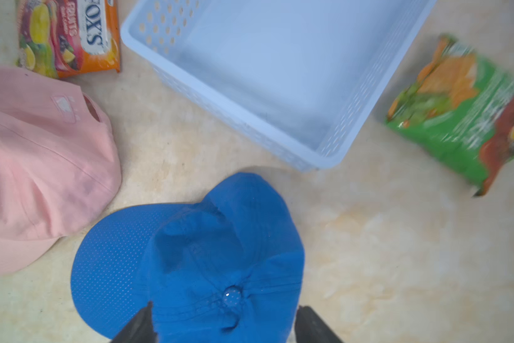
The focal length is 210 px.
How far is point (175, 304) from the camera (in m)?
0.16
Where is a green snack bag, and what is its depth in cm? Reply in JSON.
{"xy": [461, 112], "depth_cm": 21.0}
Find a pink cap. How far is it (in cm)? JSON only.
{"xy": [25, 151], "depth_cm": 20.0}
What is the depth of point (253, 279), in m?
0.17
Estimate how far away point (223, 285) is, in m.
0.16
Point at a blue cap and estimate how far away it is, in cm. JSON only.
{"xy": [209, 259], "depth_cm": 17.0}
